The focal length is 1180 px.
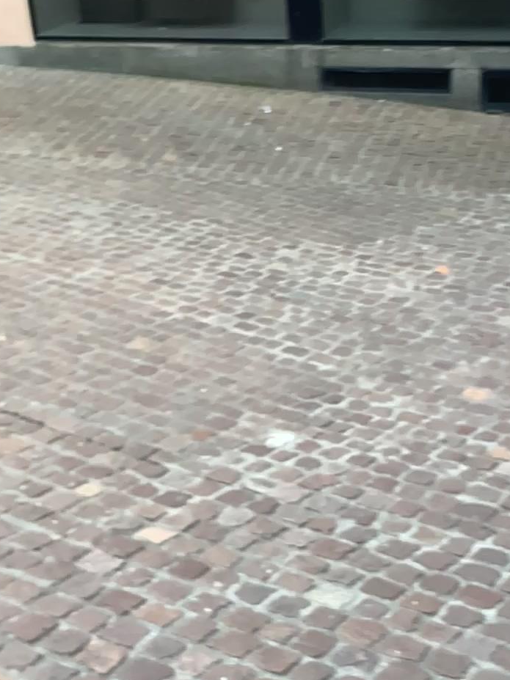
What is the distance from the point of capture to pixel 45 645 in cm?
263

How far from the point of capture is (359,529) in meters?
3.17

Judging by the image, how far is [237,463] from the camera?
3.60 metres

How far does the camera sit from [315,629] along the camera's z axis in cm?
269

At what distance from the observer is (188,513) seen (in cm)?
328

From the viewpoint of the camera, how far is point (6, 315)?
16.1ft

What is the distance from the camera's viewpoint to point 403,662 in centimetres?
256

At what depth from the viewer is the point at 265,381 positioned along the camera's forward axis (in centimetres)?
428
